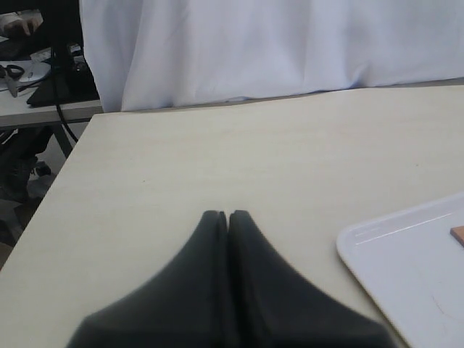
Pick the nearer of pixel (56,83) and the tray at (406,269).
the tray at (406,269)
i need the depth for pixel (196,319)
0.056 m
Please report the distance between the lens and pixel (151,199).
0.433 m
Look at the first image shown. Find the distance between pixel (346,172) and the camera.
0.452 m
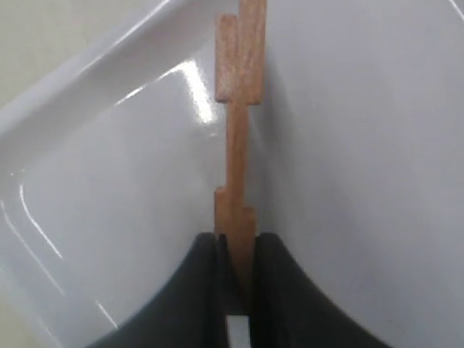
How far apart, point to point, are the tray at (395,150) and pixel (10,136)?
0.130 m
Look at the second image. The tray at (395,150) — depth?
0.156 m
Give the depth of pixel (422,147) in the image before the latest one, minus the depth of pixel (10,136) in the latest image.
0.330 m
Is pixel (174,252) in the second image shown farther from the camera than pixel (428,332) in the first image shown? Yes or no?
no
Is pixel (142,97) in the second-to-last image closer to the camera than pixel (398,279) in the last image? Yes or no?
no
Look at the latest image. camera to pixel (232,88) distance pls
0.112 m
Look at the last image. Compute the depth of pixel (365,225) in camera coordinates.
0.159 m
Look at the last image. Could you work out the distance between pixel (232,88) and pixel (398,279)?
0.094 m
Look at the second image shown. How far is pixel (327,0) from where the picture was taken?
0.154 m
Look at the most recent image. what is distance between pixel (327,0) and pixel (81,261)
0.122 m
